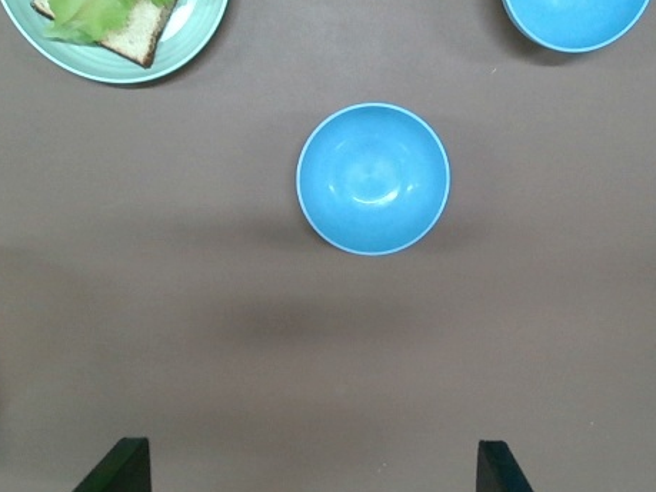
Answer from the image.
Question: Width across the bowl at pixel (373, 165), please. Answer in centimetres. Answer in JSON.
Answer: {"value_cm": 13}

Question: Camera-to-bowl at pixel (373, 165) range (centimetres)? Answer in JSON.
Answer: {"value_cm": 52}

